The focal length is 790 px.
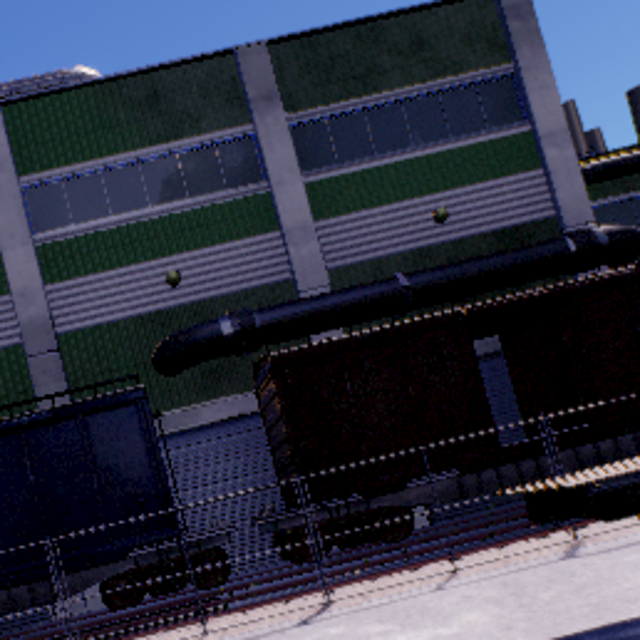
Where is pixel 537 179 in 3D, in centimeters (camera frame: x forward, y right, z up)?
(2624, 605, 380)

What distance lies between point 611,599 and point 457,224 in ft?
54.4

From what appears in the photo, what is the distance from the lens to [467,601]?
35.4ft

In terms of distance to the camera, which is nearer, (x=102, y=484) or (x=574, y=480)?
(x=574, y=480)

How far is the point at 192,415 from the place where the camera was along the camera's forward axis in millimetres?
22325

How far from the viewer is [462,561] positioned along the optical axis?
1343cm

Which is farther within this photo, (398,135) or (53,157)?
(398,135)

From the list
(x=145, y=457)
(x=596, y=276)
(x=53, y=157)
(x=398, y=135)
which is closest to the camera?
(x=145, y=457)

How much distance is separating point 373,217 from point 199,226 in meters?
5.09

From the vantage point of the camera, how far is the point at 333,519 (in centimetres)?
1706

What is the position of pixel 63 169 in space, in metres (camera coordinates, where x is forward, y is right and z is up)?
(23.50, -7.59, 4.30)

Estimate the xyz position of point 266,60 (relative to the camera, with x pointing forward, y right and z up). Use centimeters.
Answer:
(2536, -183, 734)

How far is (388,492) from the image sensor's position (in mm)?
17614

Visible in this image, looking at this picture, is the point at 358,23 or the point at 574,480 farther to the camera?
the point at 358,23

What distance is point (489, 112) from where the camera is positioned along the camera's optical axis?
26651 millimetres

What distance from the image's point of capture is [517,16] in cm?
2724

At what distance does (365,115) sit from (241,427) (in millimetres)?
10040

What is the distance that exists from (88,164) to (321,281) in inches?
299

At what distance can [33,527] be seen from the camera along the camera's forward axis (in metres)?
15.9

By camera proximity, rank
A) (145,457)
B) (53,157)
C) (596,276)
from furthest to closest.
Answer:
(53,157)
(596,276)
(145,457)

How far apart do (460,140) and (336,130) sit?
3657 mm

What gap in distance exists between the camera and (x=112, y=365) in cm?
2225

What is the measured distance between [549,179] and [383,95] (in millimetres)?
5453
